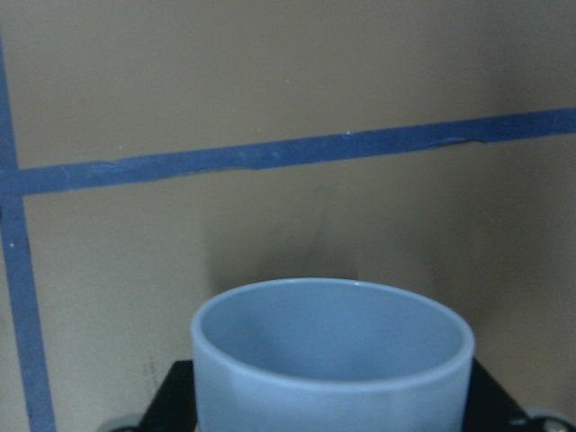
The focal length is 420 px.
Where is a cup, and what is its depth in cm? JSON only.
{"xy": [312, 355], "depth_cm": 14.8}
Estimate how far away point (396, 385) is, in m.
0.106
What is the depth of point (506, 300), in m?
0.169
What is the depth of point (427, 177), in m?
0.166
